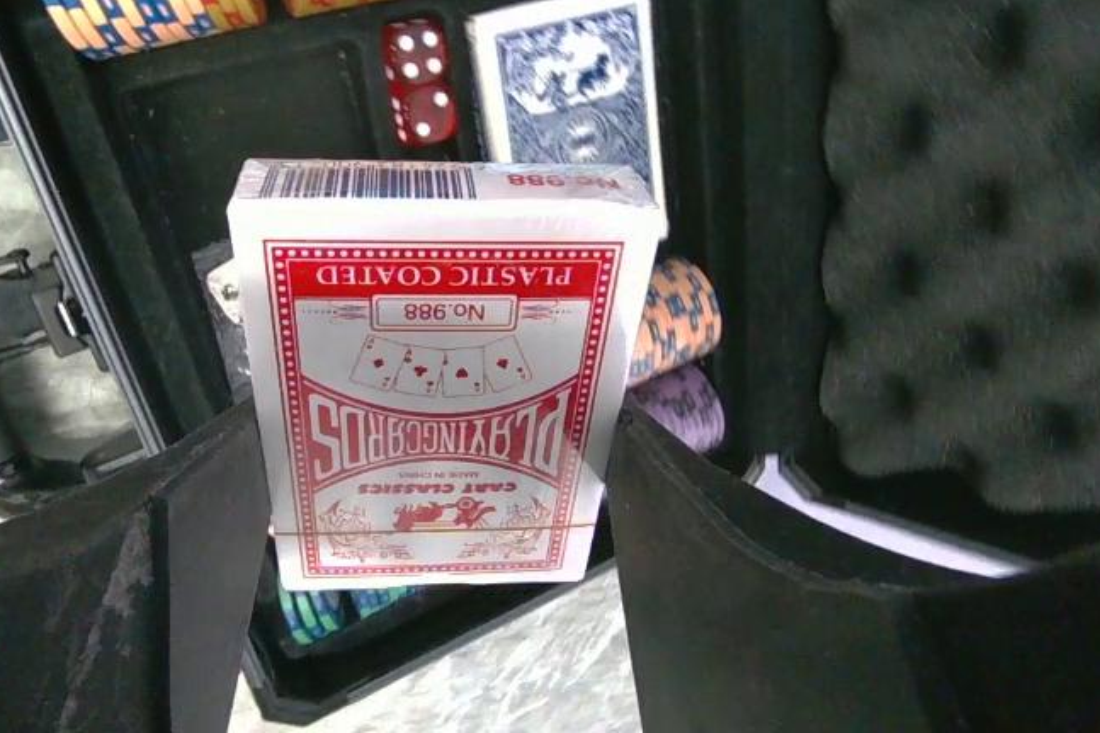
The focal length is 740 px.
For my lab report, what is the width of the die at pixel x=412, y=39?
Just about 1.9 centimetres.
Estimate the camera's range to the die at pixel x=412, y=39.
Looks like 21.6 centimetres.
